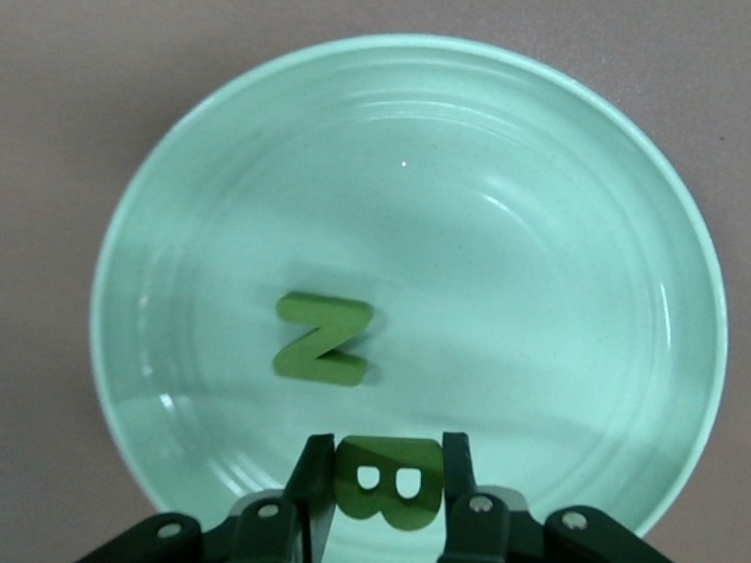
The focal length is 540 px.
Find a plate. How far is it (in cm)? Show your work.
Pixel: (439, 181)
Edge pixels: (97, 278), (723, 286)
Size in the image = sqrt((723 - 97)^2 + (286 - 278)^2) = 626 px
Physical size: about 18.9 cm
Distance from the camera = focal length * physical size / size in the image = 540 * 18.9 / 626 = 16.3 cm
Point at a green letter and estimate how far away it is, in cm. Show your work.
Pixel: (312, 358)
Edge pixels: (316, 380), (327, 297)
Size in the image = sqrt((327 - 316)^2 + (380 - 297)^2) = 84 px
Physical size: about 2.9 cm
Distance from the camera = focal length * physical size / size in the image = 540 * 2.9 / 84 = 18.6 cm
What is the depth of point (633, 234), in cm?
17.2
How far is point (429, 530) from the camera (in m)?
0.199
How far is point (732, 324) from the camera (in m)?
0.187
